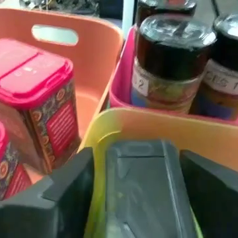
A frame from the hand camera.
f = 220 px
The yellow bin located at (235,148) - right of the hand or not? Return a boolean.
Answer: True
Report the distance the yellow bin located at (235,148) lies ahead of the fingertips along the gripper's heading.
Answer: 0.026 meters.
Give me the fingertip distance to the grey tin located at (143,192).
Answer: 0.033 meters.
